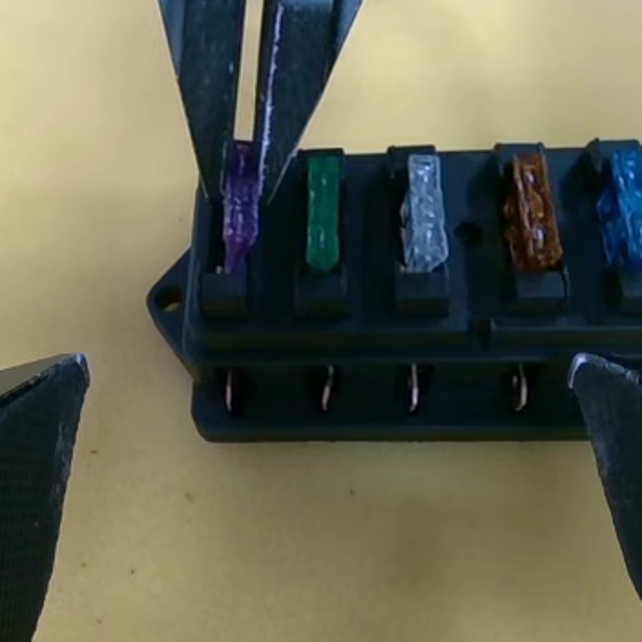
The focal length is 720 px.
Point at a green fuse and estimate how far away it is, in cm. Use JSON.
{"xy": [325, 168], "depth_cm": 11.3}
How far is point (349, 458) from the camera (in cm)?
12.7
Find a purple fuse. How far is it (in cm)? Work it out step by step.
Position in the image: (239, 181)
Edge pixels: (241, 141), (241, 263)
Apparent size = 263 - 141 = 122 px
True size ≈ 1.9 cm
Depth = focal length · true size / apparent size = 720 · 1.9 / 122 = 11.2 cm
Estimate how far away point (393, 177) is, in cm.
11.7
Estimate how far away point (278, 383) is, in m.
0.124
